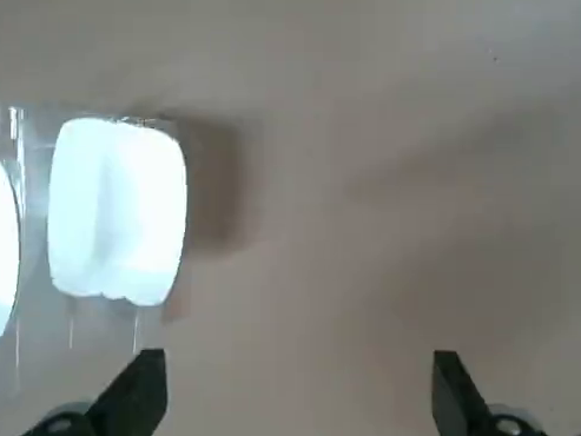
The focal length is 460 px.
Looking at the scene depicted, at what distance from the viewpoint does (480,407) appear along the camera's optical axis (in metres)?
0.105

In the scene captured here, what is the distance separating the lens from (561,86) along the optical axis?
445mm

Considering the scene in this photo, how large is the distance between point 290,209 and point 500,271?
24.2 cm

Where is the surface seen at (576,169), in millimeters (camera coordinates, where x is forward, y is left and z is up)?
(460, -304, 52)

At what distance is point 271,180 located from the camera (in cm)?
49.5

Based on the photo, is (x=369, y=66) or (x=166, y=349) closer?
(x=369, y=66)

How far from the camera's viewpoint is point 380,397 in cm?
53.4

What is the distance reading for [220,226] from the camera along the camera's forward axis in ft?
1.675

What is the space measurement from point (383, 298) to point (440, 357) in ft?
1.238

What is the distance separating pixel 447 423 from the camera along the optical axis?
0.122 metres

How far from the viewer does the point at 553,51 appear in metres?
0.440

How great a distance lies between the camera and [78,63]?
1.602 ft

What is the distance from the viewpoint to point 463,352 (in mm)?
514

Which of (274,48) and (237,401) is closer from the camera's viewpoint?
(274,48)

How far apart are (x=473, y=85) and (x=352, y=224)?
0.191 meters

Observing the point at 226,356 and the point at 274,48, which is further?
the point at 226,356

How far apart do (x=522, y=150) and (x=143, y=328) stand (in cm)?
46.6

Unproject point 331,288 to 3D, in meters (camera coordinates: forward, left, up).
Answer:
(0.513, -0.047, -0.079)

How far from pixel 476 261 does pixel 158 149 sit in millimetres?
348

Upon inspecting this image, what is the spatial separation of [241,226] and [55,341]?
26.2cm

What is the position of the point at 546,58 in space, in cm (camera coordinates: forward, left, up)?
(44.2, -26.0, 16.3)
